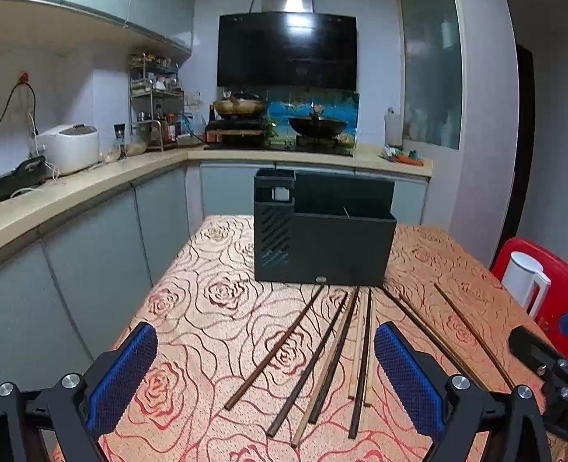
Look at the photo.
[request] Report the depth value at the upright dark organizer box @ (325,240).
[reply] 38.6 centimetres
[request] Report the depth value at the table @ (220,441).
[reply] 17.4 centimetres
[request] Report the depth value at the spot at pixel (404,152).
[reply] 152.3 centimetres
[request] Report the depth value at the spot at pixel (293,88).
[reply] 157.1 centimetres
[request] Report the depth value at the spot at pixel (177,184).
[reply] 119.0 centimetres
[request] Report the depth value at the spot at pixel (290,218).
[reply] 37.6 centimetres
